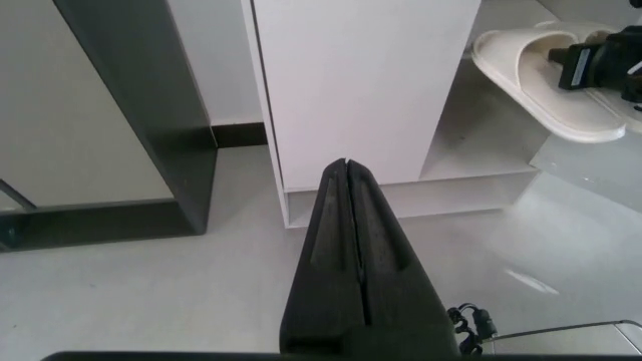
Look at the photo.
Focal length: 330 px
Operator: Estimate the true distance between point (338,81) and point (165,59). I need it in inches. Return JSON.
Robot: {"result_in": 10.4}
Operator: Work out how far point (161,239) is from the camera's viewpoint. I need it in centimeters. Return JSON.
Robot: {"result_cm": 53.8}
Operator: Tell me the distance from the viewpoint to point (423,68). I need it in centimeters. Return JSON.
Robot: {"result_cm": 33.2}
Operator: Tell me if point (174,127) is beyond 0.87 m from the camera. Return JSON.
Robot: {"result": false}
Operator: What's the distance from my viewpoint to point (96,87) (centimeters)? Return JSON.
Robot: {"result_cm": 32.0}
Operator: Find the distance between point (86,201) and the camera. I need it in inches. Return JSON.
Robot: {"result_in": 17.6}
